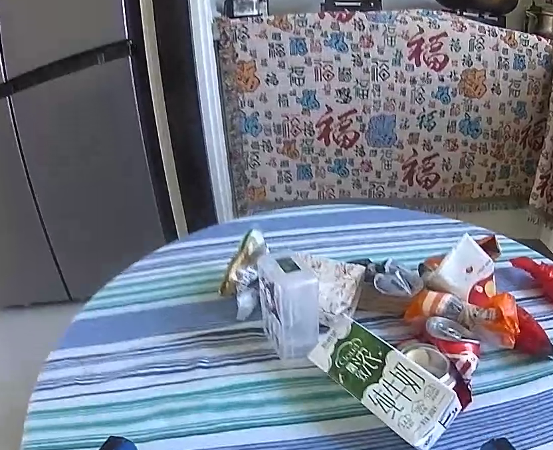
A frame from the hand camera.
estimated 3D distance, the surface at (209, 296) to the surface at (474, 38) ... 99.8 cm
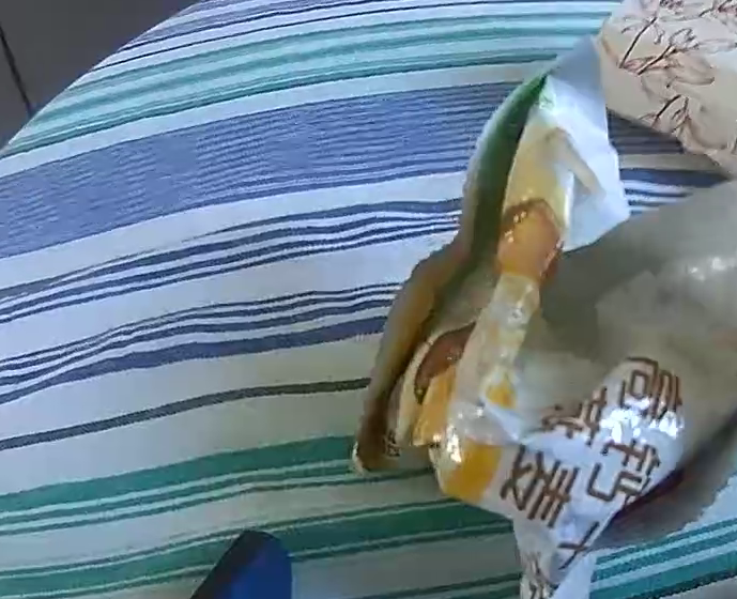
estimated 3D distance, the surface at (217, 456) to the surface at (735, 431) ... 10.6 cm
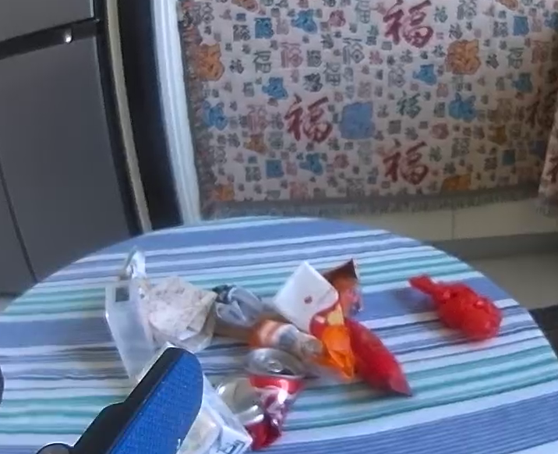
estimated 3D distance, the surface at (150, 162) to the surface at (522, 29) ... 99.2 cm
